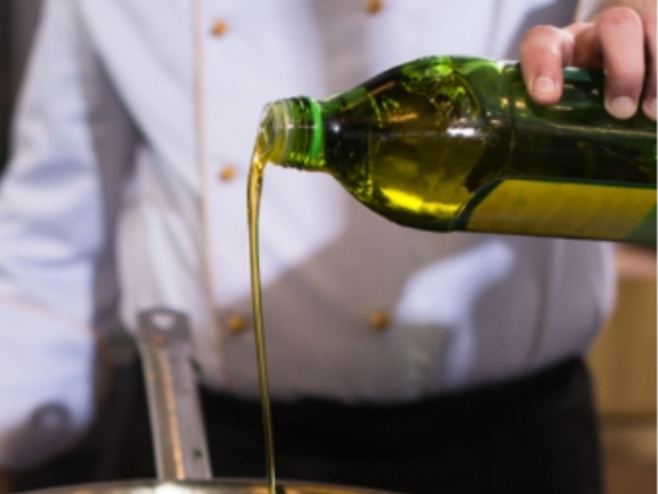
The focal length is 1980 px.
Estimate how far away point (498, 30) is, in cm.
133.6
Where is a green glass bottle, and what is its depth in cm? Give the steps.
Location: (475, 152)
Opposite edges: (262, 120), (653, 175)
Size in the image = √((653 - 262)² + (175 - 120)²) = 395 px
Physical size ≈ 20.1 cm
Distance = focal length · physical size / size in the image = 1980 · 20.1 / 395 = 100.8 cm
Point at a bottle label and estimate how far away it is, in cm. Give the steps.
Location: (566, 211)
Opposite edges: (467, 210), (654, 214)
Size in the image = √((654 - 467)² + (214 - 210)²) = 187 px
Physical size ≈ 9.6 cm
Distance = focal length · physical size / size in the image = 1980 · 9.6 / 187 = 101.6 cm
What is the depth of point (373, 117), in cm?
100.7
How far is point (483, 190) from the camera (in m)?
1.02
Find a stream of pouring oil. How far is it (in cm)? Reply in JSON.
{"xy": [259, 345], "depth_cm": 100.8}
